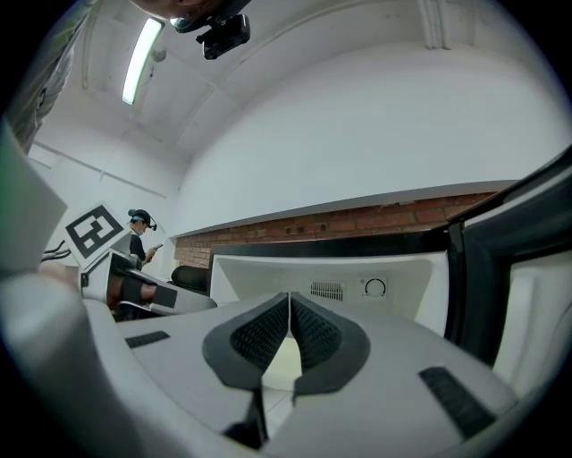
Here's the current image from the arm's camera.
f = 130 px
Input: Is the camera more than 90 centimetres away from the surface at (354, 160)? Write 1 for yes and 0 for no.
Output: 0
Input: Is the separation between the surface at (189, 159) and the camera under 500 centimetres? Write 1 for yes and 0 for no.
Output: 1
Input: So how far away from us is the surface at (165, 213) in this picture?
Output: 186 centimetres or so.
